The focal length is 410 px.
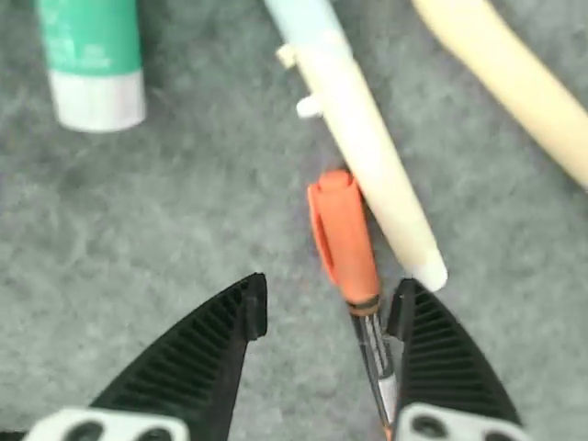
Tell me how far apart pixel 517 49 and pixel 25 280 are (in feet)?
0.585

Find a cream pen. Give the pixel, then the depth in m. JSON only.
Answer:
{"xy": [368, 175], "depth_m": 0.114}

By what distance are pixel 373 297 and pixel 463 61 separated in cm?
7.5

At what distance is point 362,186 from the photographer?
11.8 centimetres

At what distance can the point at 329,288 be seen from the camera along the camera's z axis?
0.143 m

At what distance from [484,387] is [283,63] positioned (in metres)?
0.087

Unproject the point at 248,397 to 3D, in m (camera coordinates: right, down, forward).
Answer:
(-0.023, 0.076, 0.179)

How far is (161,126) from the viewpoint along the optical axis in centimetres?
11.7

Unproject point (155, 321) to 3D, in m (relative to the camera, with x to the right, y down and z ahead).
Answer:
(-0.057, 0.039, 0.161)

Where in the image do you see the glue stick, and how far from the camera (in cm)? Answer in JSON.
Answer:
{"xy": [93, 55], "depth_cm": 9.7}

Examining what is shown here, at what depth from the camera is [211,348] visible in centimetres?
9.8

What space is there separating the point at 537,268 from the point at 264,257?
0.282 ft

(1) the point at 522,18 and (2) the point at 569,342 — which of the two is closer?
(1) the point at 522,18

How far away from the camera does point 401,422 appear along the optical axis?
7.5 centimetres

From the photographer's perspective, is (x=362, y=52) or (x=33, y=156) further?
(x=33, y=156)

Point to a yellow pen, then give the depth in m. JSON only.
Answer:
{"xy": [515, 93], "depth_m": 0.101}

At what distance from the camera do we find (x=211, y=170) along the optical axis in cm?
12.3

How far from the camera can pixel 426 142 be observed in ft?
0.365

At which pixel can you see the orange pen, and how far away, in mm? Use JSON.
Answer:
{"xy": [341, 240], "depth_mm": 126}

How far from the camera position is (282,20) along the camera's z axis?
98 mm

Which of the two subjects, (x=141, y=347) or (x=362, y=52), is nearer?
(x=362, y=52)
